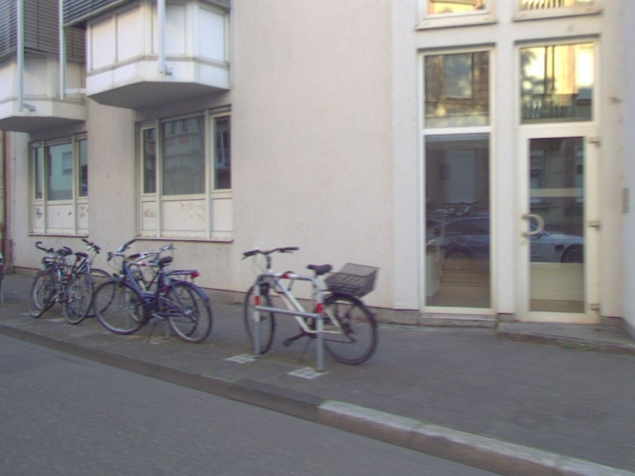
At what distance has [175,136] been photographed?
33.7 feet

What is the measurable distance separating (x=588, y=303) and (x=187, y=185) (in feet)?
21.8

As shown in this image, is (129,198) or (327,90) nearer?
(327,90)

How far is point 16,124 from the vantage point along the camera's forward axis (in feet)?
40.7

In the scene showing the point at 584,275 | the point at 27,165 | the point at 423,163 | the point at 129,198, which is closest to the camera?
the point at 423,163

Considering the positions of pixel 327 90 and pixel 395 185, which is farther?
pixel 327 90

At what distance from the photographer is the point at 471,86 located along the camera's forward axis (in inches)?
356

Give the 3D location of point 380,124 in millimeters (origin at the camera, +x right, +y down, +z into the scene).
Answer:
(806, -1384, 7092)

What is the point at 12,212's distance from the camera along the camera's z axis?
14.5 meters

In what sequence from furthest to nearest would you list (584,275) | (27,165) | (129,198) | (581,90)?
(27,165) > (129,198) > (581,90) > (584,275)

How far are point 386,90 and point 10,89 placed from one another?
8408 millimetres

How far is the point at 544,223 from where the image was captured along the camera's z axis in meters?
6.45

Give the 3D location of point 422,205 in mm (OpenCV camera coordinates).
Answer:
(1317, -395, 6985)

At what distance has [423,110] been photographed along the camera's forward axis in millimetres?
6922

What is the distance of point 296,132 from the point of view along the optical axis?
8102mm

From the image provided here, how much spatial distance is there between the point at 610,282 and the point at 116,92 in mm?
7667

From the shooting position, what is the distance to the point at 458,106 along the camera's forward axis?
8.38 meters

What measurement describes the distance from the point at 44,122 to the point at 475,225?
9.15m

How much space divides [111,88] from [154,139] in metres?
1.43

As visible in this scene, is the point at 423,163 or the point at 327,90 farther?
the point at 327,90

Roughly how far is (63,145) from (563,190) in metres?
10.5

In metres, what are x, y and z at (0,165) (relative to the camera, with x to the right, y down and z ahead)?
(-7.82, -1.77, 14.70)

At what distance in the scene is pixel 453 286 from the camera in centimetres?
903
